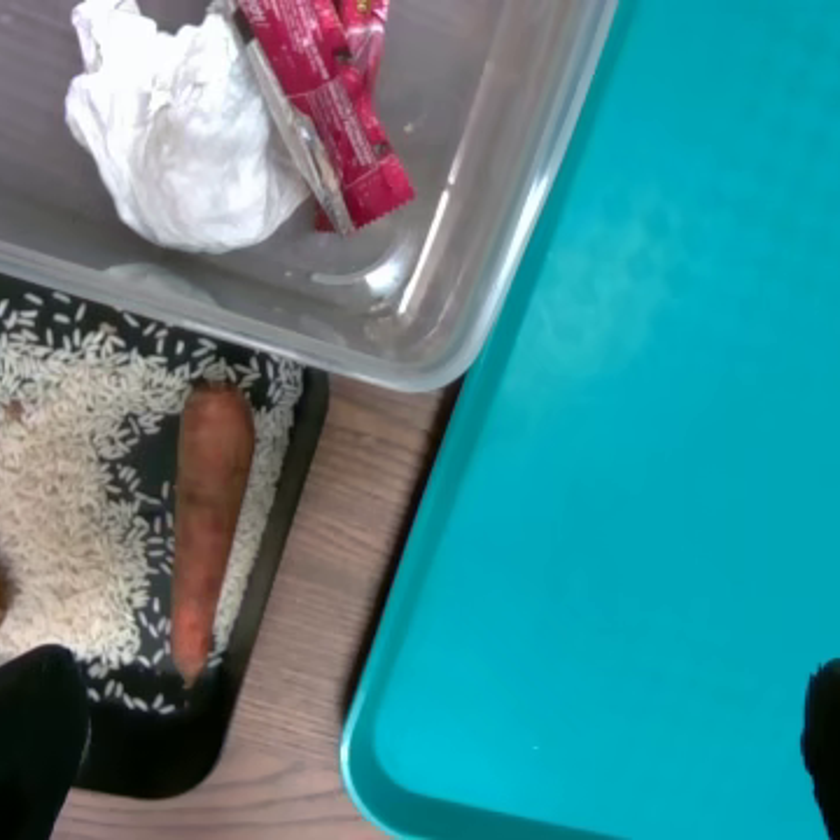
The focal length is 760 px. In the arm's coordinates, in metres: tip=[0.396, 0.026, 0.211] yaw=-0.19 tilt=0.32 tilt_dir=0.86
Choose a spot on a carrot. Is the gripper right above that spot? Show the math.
Carrot: at (215, 456)
Going straight down, the gripper lands at: (356, 409)
Gap right in the image ≈ -0.053 m
Gap up in the image ≈ -0.012 m
Image right, in the arm's axes = (cos(yaw), sin(yaw)) = (cos(-0.19), sin(-0.19)) = (0.982, -0.189)
Image up, in the arm's axes = (-sin(yaw), cos(yaw)) = (0.189, 0.982)
Move = gap right * image right + gap up * image up = -0.053 * (0.982, -0.189) + (-0.012) * (0.189, 0.982) = (-0.054, -0.002) m
Goal = tip + move = (0.396, 0.026) + (-0.054, -0.002) = (0.342, 0.024) m
Distance to move = sqrt((-0.054)^2 + (-0.002)^2) = 0.054 m
Lined up (within 0.02 m)? 0.054 >= 0.02, so no
